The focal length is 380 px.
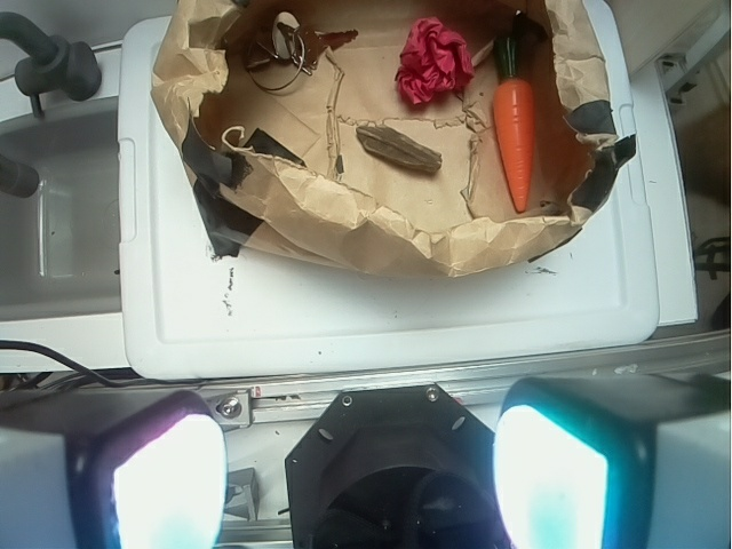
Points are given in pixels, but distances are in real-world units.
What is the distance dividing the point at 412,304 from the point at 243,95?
21.3 centimetres

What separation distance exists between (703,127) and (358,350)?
0.35m

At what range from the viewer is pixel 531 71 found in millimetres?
264

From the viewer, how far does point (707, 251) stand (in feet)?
0.94

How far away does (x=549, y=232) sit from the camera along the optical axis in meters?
0.18

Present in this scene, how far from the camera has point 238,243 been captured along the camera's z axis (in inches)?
11.13

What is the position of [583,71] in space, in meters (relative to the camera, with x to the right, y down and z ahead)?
(0.123, -0.109, 0.185)

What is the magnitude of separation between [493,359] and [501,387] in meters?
0.02

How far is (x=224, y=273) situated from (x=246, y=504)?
6.89 inches

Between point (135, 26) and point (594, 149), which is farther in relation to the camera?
point (135, 26)

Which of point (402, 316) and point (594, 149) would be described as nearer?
point (594, 149)

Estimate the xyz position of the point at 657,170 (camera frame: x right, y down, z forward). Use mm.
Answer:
(255, -90, 290)

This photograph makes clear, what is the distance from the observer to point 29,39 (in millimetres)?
253

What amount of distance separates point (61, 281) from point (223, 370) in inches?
6.74

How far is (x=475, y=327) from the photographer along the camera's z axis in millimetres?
283

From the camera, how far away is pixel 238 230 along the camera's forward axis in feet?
0.87

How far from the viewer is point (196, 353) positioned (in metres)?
0.29

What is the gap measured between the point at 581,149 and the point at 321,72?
0.664 feet

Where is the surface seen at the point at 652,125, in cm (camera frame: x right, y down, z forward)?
(25.6, -13.0, 29.2)

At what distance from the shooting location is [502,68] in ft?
0.89

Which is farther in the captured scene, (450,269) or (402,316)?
(402,316)
